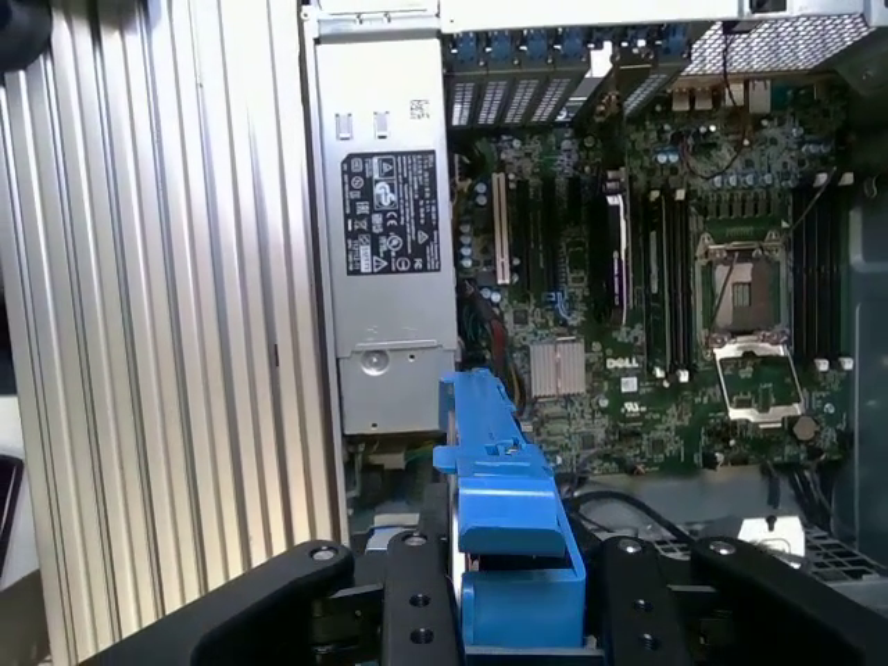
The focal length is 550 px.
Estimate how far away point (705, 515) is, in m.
0.48
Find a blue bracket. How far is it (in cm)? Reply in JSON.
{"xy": [529, 602], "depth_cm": 10.1}
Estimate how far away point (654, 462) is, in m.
0.47
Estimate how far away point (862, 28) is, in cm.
32.0
